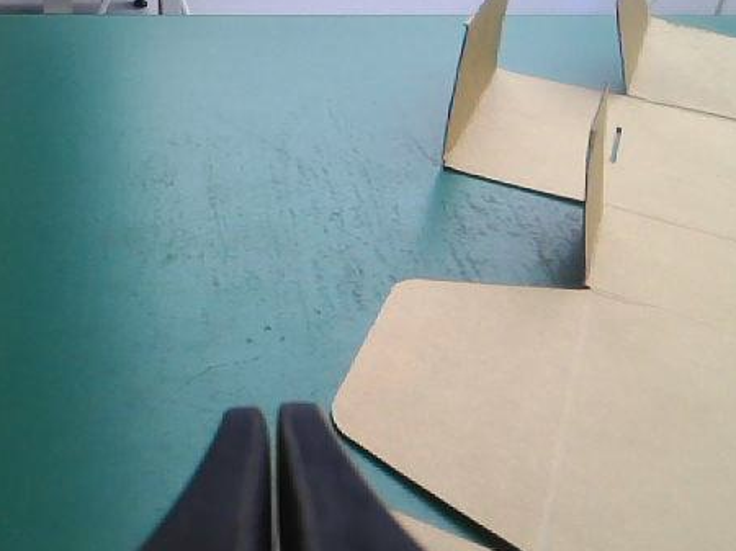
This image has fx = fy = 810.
tool tip to the box located at (597, 425) along axis = 22 cm
the box located at (597, 425) left-right relation to gripper = right
